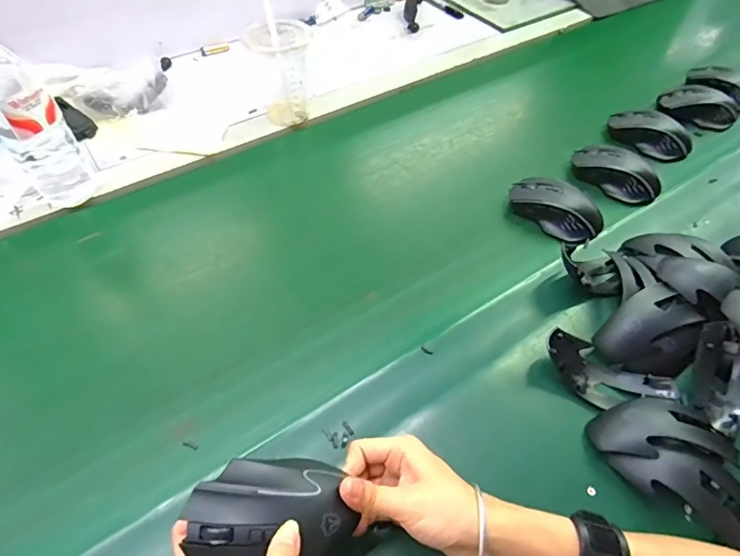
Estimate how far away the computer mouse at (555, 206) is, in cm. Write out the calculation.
Edges: (513, 183), (595, 237)
True size: about 12.5 cm
Apparent size = sqrt((595 - 513)^2 + (237 - 183)^2) = 98 px
Focal length: about 470 px
Depth = focal length * true size / apparent size = 470 * 12.5 / 98 = 59.9 cm
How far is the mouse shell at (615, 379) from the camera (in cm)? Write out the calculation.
Edges: (547, 339), (680, 397)
True size: about 13.9 cm
Apparent size = sqrt((680 - 547)^2 + (397 - 339)^2) = 145 px
Depth = focal length * true size / apparent size = 470 * 13.9 / 145 = 45.1 cm
